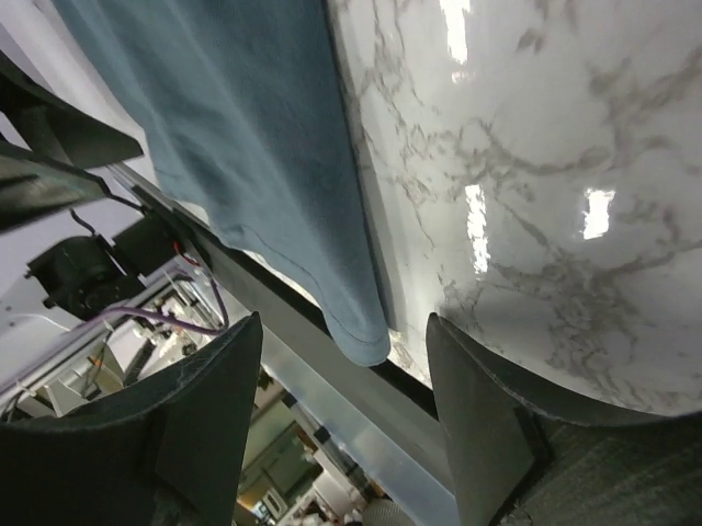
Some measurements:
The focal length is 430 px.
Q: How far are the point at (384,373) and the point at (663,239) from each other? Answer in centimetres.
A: Approx. 20.2 centimetres.
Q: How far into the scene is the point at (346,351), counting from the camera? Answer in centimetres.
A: Approx. 19.2 centimetres.
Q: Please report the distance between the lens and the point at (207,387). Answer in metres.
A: Approx. 0.091 metres.
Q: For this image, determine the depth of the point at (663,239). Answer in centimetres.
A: Approx. 6.9 centimetres.
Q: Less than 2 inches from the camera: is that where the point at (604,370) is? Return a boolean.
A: False
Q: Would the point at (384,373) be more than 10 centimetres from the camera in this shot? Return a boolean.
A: True
